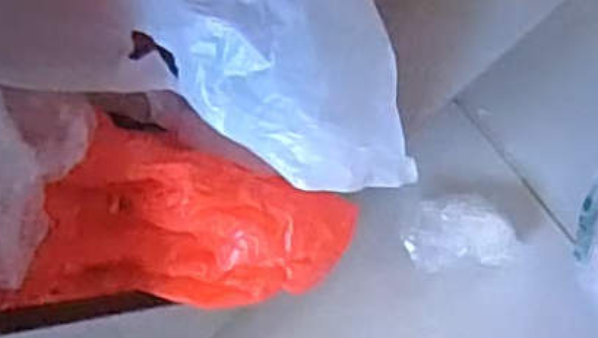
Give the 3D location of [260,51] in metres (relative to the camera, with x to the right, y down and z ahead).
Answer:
(-0.015, -0.051, 0.381)

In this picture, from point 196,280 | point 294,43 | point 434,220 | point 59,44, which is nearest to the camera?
point 294,43

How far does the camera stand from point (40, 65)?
17.80 inches

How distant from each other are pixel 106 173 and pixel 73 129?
28mm

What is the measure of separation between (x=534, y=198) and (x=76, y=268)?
38.9cm

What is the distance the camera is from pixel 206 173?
473 millimetres

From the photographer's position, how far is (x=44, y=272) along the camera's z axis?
0.53m

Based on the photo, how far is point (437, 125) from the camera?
73.8 centimetres

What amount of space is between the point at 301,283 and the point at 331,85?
195mm

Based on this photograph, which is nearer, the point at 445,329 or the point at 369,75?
the point at 369,75

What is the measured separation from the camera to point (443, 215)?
2.305ft

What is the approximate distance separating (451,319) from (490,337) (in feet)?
0.13

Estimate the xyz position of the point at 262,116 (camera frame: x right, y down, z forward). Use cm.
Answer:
(-1.5, -2.3, 38.6)

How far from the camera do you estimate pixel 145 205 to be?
0.49m

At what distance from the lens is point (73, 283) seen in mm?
542

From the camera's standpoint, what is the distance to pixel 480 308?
743 mm

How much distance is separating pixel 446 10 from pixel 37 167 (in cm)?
32.6

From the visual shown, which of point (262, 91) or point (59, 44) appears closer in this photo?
point (262, 91)

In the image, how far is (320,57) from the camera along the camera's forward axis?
38.1 centimetres

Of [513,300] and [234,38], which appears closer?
[234,38]

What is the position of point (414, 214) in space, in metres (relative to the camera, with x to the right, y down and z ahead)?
(0.102, 0.040, 0.732)

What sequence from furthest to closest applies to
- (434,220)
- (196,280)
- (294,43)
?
(434,220), (196,280), (294,43)

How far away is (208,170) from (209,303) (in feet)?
0.33
